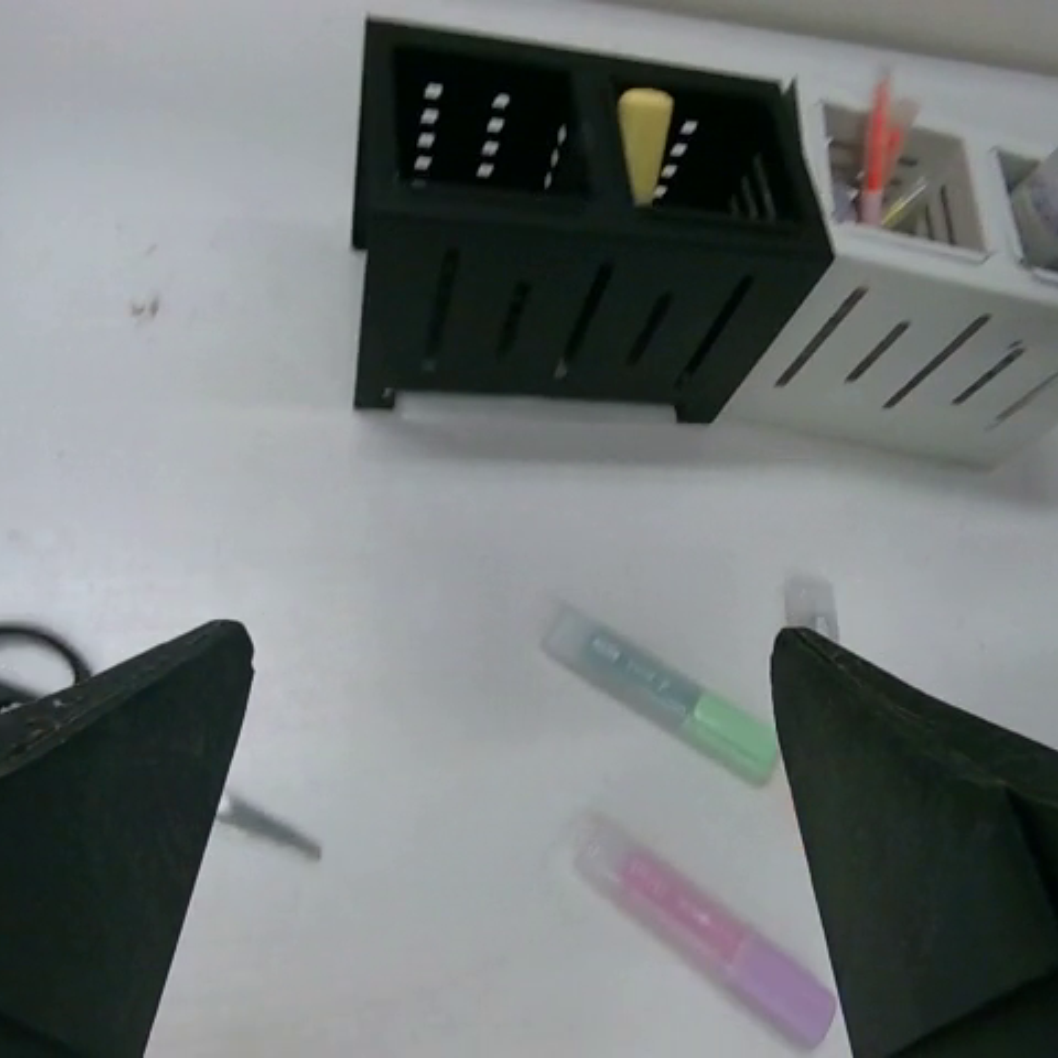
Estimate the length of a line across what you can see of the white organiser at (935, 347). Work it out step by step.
Actual size ≈ 15.9 cm
Opposite edges: (933, 455), (1006, 142)
Size in the image = √((1006 − 933)² + (455 − 142)²) = 321 px
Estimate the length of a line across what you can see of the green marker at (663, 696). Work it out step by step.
Actual size ≈ 2.4 cm
Opposite edges: (650, 719), (678, 672)
Size in the image = √((678 − 650)² + (719 − 672)²) = 55 px
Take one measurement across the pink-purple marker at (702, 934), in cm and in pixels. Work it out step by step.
Actual size ≈ 2.3 cm
Opposite edges: (686, 956), (722, 909)
Size in the image = √((722 − 686)² + (956 − 909)²) = 59 px
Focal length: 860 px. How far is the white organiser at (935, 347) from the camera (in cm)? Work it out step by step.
Depth = focal length × actual size ÷ size in the image = 860 × 15.9 ÷ 321 = 42.6 cm
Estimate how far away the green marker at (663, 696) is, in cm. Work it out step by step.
Depth = focal length × actual size ÷ size in the image = 860 × 2.4 ÷ 55 = 37.5 cm
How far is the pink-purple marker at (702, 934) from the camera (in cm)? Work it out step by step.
Depth = focal length × actual size ÷ size in the image = 860 × 2.3 ÷ 59 = 33.5 cm
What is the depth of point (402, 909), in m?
0.33
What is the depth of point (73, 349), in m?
0.39
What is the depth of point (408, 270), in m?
0.33
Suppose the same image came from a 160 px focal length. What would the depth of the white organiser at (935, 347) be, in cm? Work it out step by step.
Depth = focal length × actual size ÷ size in the image = 160 × 15.9 ÷ 321 = 7.9 cm
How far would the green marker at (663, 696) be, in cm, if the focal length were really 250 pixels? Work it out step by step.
Depth = focal length × actual size ÷ size in the image = 250 × 2.4 ÷ 55 = 10.9 cm
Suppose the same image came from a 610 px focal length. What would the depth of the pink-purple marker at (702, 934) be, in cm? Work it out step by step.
Depth = focal length × actual size ÷ size in the image = 610 × 2.3 ÷ 59 = 23.8 cm
